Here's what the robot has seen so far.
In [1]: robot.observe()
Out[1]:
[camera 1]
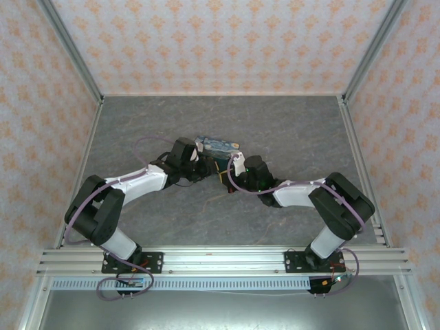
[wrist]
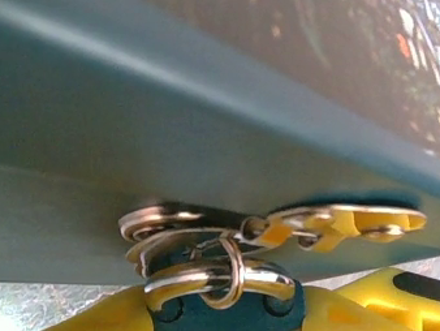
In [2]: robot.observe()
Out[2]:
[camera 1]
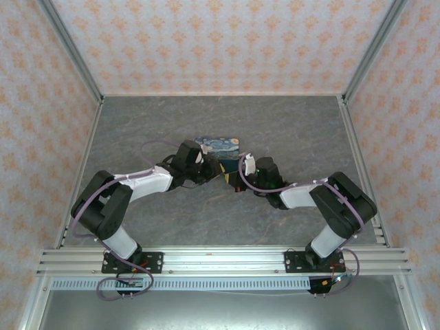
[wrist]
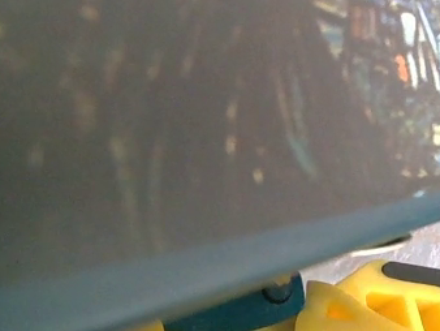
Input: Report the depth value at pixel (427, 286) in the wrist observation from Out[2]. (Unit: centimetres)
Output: 13.4cm
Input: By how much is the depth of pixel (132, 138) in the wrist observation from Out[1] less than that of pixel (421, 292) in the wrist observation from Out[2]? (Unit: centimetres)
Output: 8.4cm
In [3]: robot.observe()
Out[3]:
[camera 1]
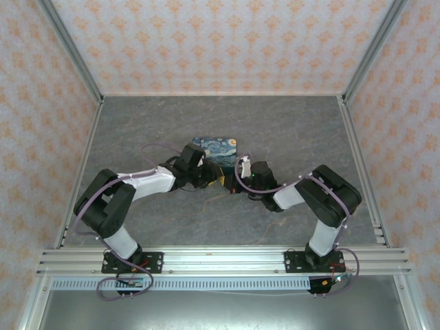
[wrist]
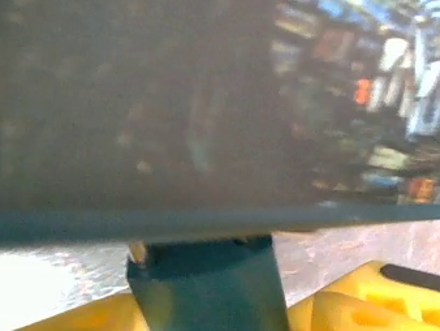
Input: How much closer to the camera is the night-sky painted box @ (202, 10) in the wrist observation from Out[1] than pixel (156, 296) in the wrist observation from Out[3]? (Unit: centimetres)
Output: 3.9cm
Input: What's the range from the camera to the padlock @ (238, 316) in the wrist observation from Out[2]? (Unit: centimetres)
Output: 8.2cm
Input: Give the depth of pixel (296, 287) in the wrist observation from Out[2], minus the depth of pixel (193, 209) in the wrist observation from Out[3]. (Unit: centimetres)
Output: 2.9cm
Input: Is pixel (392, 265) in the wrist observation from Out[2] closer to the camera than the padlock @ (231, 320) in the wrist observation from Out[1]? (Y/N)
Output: N
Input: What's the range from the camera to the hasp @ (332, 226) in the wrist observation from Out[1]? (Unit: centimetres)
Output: 7.0cm
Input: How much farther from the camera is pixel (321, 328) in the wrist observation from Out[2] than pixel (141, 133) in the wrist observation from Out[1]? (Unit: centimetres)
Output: 3.1cm
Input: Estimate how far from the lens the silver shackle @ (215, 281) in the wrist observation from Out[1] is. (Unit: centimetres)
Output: 7.5cm
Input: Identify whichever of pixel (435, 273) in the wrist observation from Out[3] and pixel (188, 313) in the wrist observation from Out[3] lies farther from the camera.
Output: pixel (435, 273) in the wrist observation from Out[3]
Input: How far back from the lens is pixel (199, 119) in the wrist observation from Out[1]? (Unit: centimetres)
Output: 4.5cm
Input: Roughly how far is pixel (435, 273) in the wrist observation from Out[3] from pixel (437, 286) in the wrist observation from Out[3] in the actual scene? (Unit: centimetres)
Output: 18.5cm
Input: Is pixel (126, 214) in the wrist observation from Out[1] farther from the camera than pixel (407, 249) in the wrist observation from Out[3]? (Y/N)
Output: N
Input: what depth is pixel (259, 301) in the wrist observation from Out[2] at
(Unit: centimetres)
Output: 8.6cm
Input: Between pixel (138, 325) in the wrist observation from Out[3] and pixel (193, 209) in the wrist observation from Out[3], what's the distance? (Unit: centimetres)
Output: 4.1cm
